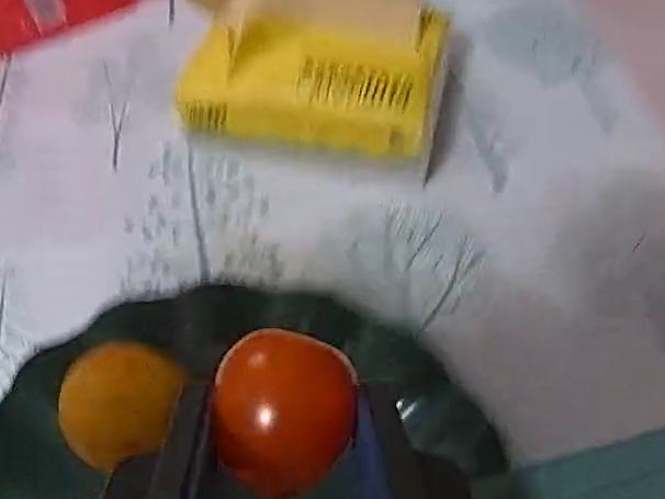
> To pick up the red tomato at (x=283, y=389), how wide is it across?
2.3 centimetres
